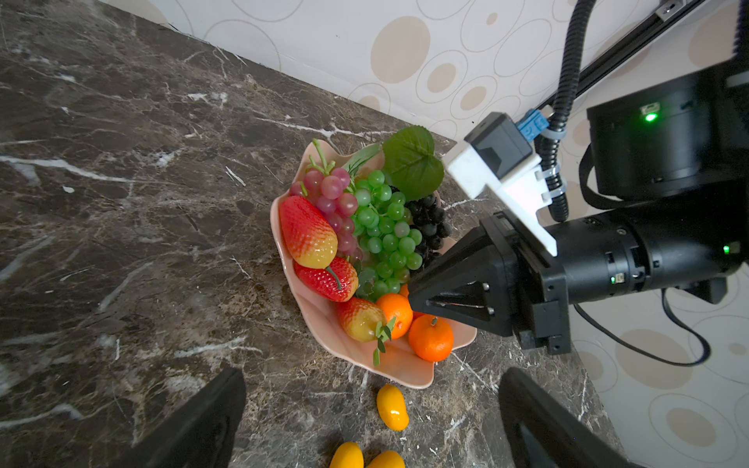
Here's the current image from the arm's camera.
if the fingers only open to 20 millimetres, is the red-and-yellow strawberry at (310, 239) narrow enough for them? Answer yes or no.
no

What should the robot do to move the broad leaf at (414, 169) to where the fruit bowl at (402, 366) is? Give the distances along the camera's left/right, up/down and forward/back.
left: 22 millimetres, then down: 176 millimetres, then back: 66 millimetres

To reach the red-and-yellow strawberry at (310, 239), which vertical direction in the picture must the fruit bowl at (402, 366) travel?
up

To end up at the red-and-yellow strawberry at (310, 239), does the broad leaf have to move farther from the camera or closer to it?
closer

